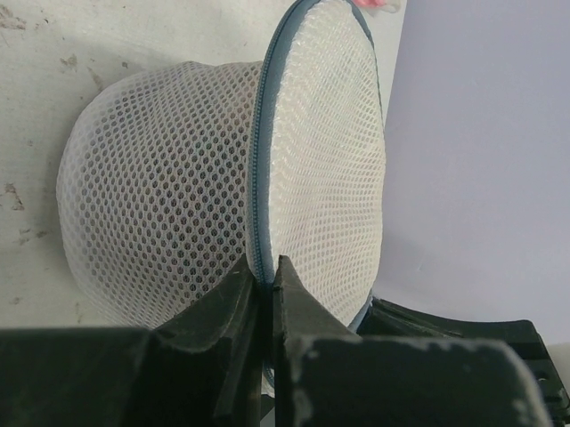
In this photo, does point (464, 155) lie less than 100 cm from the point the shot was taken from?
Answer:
yes
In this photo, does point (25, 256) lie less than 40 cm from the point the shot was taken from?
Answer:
yes
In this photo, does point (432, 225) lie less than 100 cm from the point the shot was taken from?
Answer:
yes
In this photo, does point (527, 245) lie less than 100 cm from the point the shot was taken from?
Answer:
yes
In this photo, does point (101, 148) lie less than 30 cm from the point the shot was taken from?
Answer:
yes
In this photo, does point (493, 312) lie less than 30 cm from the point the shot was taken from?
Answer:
no
